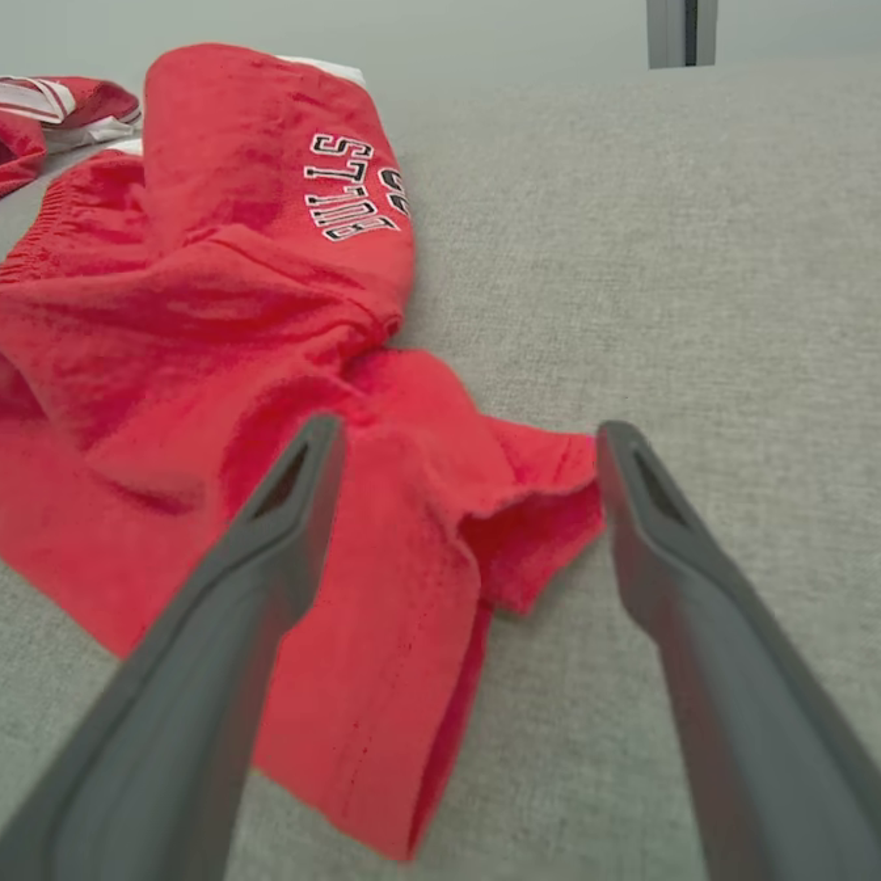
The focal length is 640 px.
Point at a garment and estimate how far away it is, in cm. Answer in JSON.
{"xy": [93, 387], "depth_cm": 18.4}
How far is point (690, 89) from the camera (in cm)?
32.3
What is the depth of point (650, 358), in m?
0.183
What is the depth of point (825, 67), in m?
0.316
